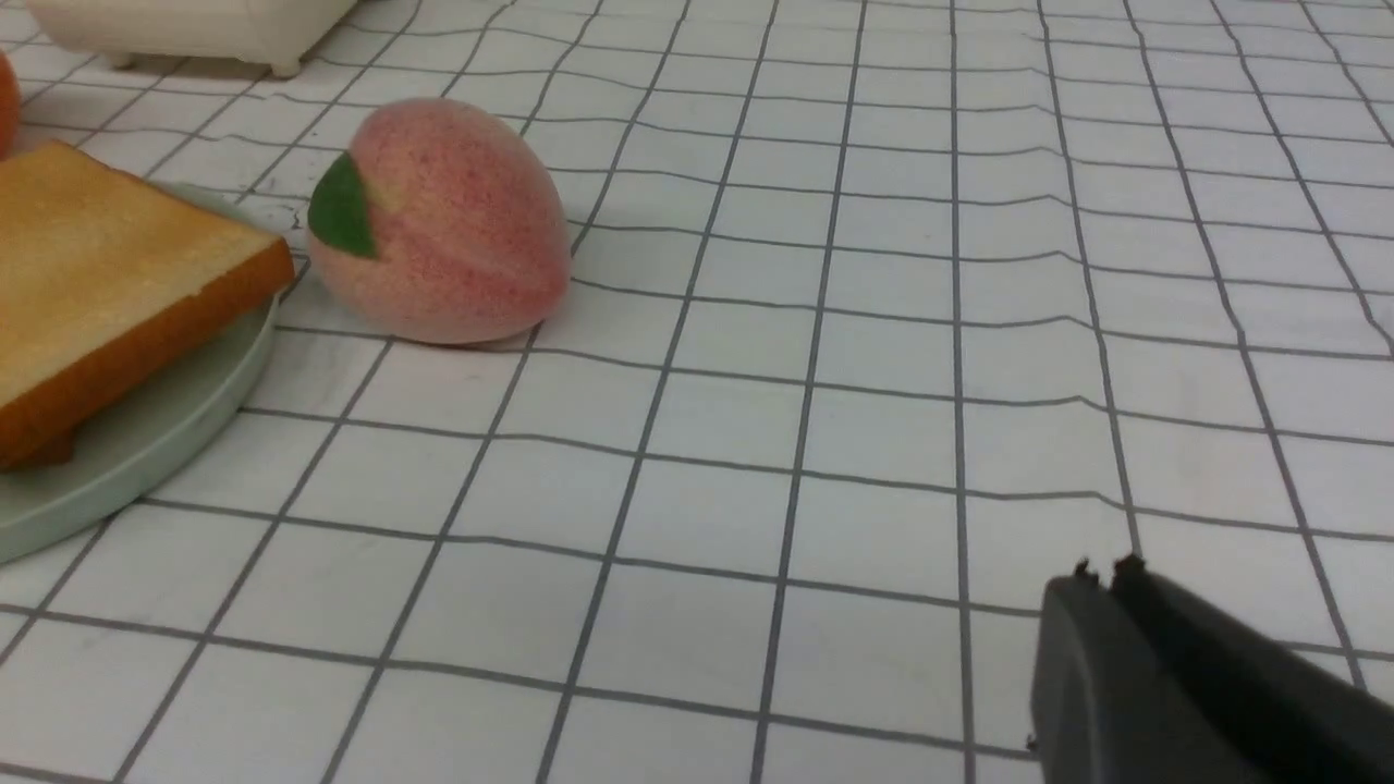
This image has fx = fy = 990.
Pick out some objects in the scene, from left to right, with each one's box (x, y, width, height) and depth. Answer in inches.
1. pale green plate: [0, 185, 278, 378]; 11.4 in
2. toasted bread slice: [0, 143, 294, 326]; 11.7 in
3. orange fruit: [0, 52, 21, 106]; 15.9 in
4. pink peach: [307, 99, 264, 246]; 11.5 in

